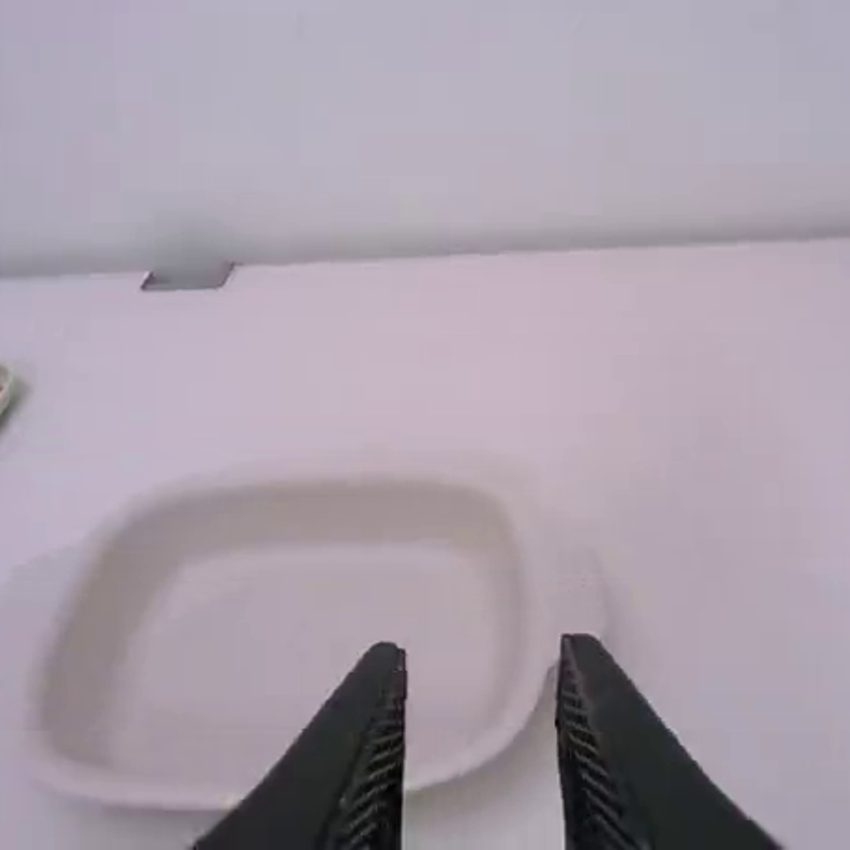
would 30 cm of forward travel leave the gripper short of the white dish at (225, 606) nope
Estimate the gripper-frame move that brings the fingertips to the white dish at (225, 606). left by 11.7 cm, down by 15.0 cm and forward by 18.6 cm
